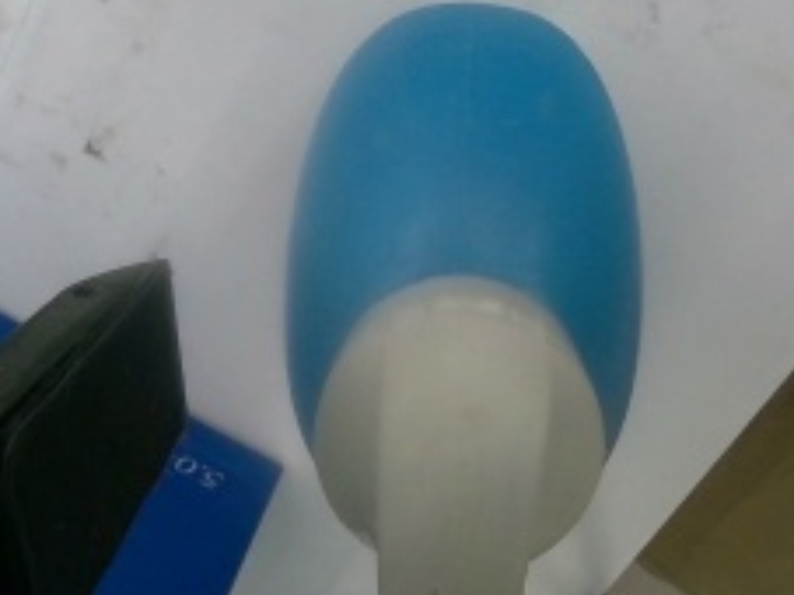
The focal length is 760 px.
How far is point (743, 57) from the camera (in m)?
0.248
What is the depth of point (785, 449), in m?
0.408
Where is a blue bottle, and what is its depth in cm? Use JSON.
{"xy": [463, 299], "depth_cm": 8.4}
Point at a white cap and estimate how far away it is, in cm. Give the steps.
Position in the image: (459, 439)
Edge pixels: (385, 302), (527, 567)
Size in pixels = √((527 − 385)² + (567 − 302)²) = 301 px
True size ≈ 3.1 cm
Distance from the camera = focal length × true size ÷ size in pixels = 760 × 3.1 ÷ 301 = 7.8 cm
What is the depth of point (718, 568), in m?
0.407
